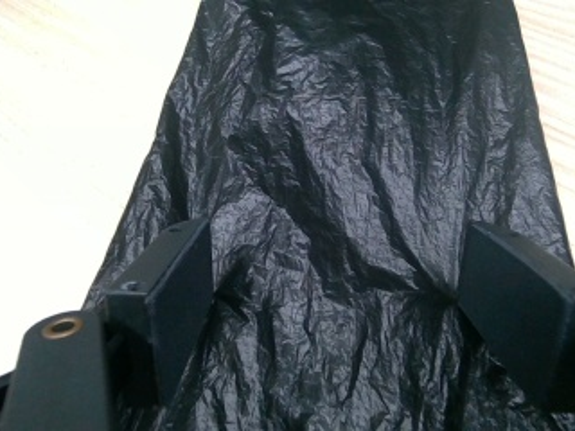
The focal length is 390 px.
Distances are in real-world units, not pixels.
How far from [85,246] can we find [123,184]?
2.3 centimetres

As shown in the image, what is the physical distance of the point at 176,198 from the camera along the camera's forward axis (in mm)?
111

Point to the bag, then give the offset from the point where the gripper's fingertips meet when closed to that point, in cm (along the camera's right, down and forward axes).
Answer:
(349, 205), offset (0.7, -1.0, 0.7)

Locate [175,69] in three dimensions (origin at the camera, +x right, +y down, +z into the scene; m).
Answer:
(-0.043, -0.057, 0.152)

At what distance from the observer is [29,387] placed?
4.9cm

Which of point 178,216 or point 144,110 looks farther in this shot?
point 144,110

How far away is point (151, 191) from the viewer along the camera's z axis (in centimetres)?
12.1

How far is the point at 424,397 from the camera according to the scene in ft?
0.308

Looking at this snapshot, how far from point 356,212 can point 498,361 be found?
0.177 feet

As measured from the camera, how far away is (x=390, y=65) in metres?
0.143

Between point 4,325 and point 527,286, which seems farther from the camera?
point 4,325

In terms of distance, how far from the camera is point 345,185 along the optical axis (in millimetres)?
123

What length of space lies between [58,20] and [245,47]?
88 millimetres

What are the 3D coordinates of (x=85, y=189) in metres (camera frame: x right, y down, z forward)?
(-0.063, -0.008, 0.124)

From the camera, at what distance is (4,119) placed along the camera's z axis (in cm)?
14.0

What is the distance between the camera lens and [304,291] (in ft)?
0.343

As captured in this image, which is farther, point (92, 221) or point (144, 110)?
point (144, 110)

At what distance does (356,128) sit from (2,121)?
124mm
